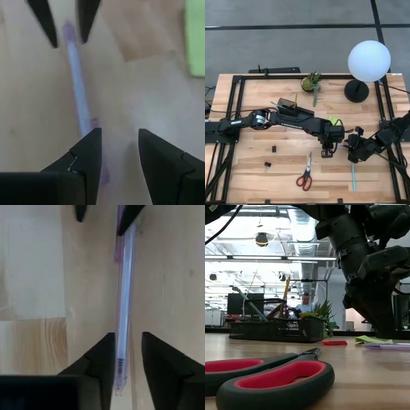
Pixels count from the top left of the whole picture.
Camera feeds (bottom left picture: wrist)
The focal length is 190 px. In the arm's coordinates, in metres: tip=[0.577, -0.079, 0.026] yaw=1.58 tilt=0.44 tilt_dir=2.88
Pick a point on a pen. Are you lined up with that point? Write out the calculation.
Pen: at (123, 301)
Going straight down, the gripper lands at: (126, 340)
Error right in the picture ≈ -0.003 m
Error up in the picture ≈ 0.024 m
Picture right, in the arm's axes = (cos(yaw), sin(yaw)) = (cos(1.58), sin(1.58)) = (-0.009, 1.000)
Picture up, in the arm's axes = (-sin(yaw), cos(yaw)) = (-1.000, -0.009)
Move = error right × picture right + error up × picture up = -0.003 × (-0.009, 1.000) + 0.024 × (-1.000, -0.009) = (-0.024, -0.003) m
New position = tip + move = (0.577, -0.079) + (-0.024, -0.003) = (0.553, -0.082) m
Length of the move = √((-0.024)² + (-0.003)²) = 0.024 m
Lined up (within 0.02 m)? 0.024 ≥ 0.02, so no
